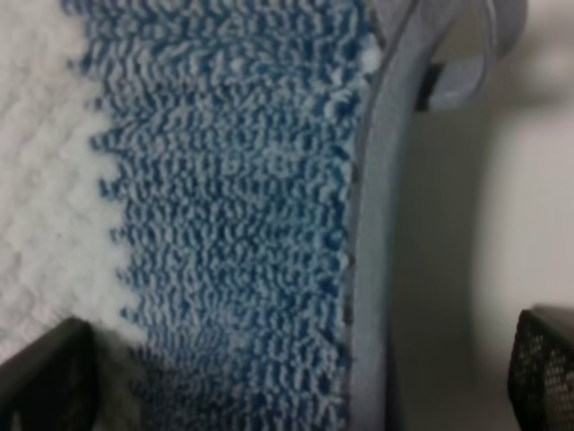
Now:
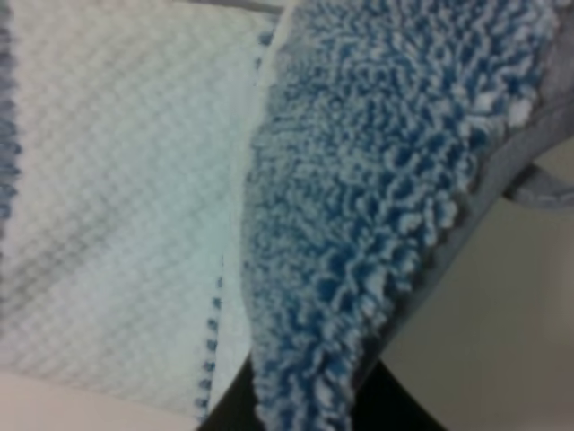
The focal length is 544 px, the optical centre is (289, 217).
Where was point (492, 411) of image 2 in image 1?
out of view
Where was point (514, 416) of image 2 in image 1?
out of view
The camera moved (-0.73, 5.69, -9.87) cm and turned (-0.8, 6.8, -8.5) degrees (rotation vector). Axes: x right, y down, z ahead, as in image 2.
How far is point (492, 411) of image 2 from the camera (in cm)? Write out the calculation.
In image 1: out of view, so can't triangulate
Estimated depth ~ 24.3 cm
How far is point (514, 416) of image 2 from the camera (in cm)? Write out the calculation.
In image 1: out of view, so can't triangulate
Estimated depth ~ 24.2 cm
